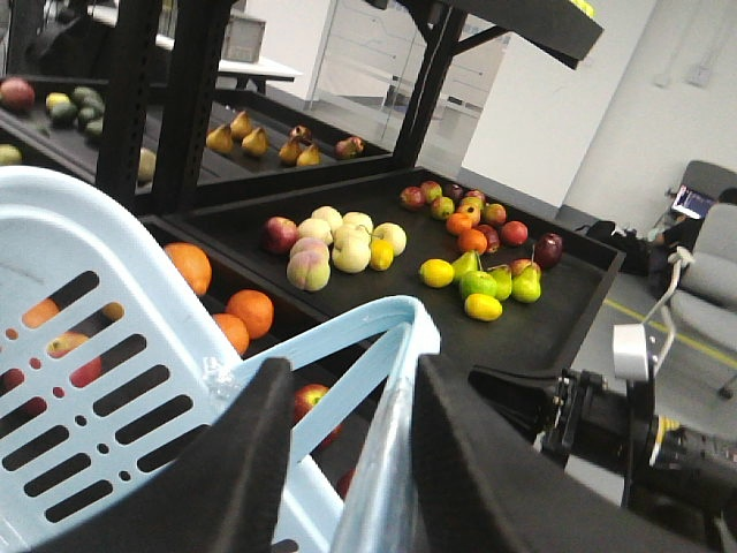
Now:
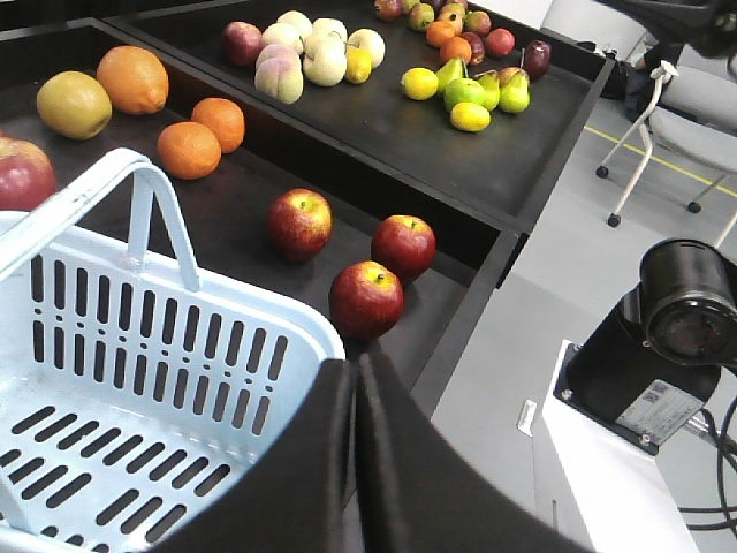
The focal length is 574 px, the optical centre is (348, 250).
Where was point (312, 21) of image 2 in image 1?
[343, 215]
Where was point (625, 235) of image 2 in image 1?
hidden
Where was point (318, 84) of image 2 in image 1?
[344, 271]
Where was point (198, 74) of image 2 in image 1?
[237, 267]
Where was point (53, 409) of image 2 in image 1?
out of view
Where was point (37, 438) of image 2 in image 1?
out of view
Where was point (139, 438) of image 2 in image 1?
out of view
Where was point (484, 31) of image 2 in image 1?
[500, 221]
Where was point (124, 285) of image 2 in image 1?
hidden
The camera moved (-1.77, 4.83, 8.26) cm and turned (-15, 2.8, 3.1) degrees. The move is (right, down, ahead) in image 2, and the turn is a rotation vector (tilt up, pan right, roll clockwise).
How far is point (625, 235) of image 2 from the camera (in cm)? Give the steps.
In image 1: hidden, so can't triangulate
Depth by eye ≈ 264.6 cm
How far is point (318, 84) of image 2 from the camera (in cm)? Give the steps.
In image 1: (344, 271)
Lens distortion: small
With the camera's turn undone = (344, 271) rotated by (15, -2.8, -3.1) degrees = (312, 119)
Disparity in y = 119 - 84 = 35 px
Pixels from centre = 119 - 250 = -131 px
Depth = (focal length × move down - pixels from centre × move ahead) / disparity = (574 × 4.83 - (-131) × 8.26) / 35 = (2772.42 - (-1082.06)) / 35 = 3854.48 / 35 = 110.1 cm
